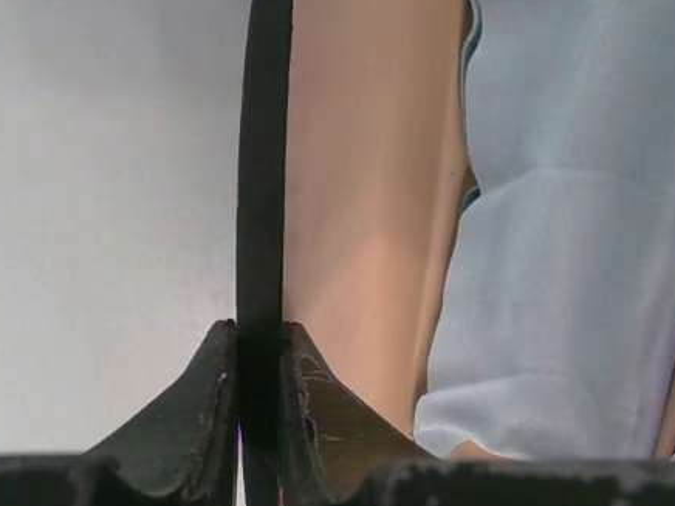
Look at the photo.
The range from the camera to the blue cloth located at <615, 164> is 14.2cm.
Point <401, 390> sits 17.7cm from the camera.
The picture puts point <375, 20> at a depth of 13.3cm.
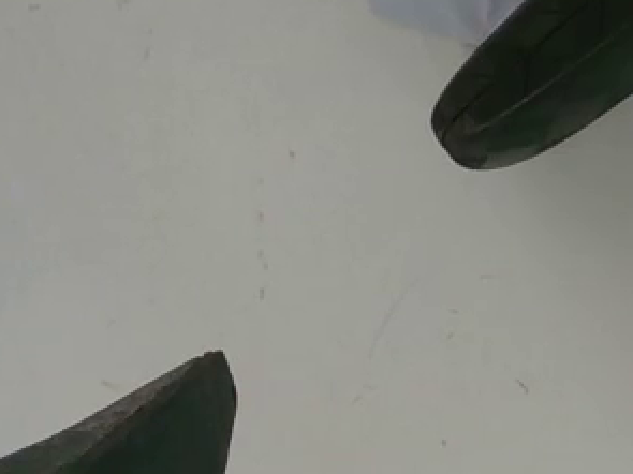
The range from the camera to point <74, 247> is 45.5cm.
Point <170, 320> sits 41.9cm from the camera.
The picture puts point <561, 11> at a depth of 25.3cm.
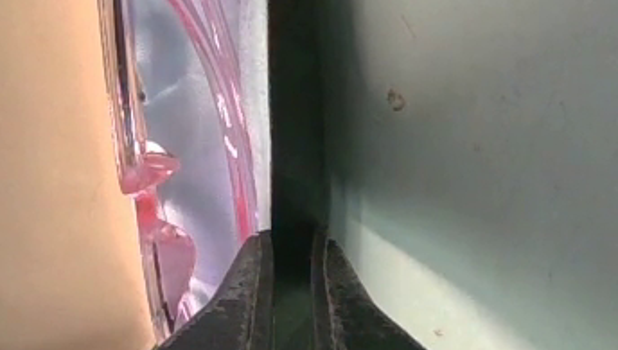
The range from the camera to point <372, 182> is 14.8cm.
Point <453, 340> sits 14.6cm from the camera.
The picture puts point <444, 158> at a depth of 12.8cm.
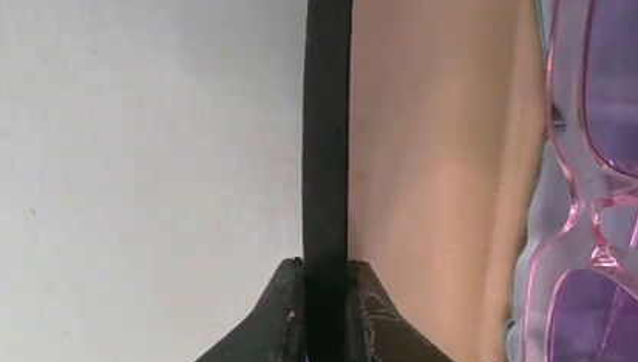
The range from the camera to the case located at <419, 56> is 13.0cm.
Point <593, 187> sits 14.0cm from the camera.
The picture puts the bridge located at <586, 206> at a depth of 14.3cm.
